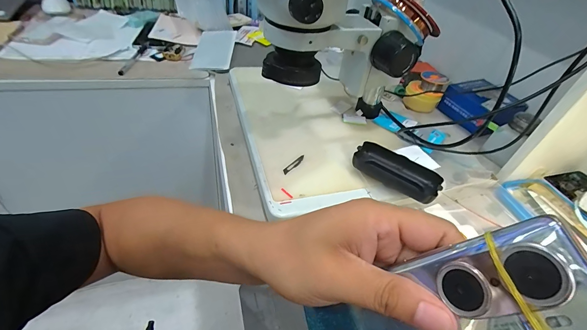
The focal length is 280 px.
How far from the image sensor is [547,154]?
16.48 inches

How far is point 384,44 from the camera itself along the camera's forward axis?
37.7cm

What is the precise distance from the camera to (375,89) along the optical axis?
459 mm

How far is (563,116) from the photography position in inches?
14.15

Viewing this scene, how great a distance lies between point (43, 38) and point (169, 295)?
2.799 ft

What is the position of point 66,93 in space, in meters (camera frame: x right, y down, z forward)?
(-0.447, -0.142, 0.556)

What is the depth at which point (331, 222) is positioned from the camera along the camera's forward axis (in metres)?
0.151

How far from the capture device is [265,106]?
476 millimetres

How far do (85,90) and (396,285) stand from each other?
2.153 ft

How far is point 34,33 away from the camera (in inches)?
26.10

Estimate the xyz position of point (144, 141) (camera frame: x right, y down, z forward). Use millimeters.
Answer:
(-354, -55, 671)

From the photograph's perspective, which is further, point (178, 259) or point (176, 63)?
point (176, 63)

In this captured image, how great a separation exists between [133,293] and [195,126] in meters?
0.747

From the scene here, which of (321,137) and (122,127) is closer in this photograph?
(321,137)

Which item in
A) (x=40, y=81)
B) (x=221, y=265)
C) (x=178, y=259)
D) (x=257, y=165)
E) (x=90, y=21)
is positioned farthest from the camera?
(x=90, y=21)

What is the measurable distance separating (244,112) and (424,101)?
36.9cm

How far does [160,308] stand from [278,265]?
1.047 metres

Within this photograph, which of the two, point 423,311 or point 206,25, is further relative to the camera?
point 206,25

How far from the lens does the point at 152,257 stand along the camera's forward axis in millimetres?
242

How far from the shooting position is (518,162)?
1.358 ft

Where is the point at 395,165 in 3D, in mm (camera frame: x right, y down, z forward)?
(140, 0, 386)

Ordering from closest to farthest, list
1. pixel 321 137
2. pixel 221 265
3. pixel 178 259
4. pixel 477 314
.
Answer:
pixel 477 314
pixel 221 265
pixel 178 259
pixel 321 137

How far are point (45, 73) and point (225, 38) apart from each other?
0.367m
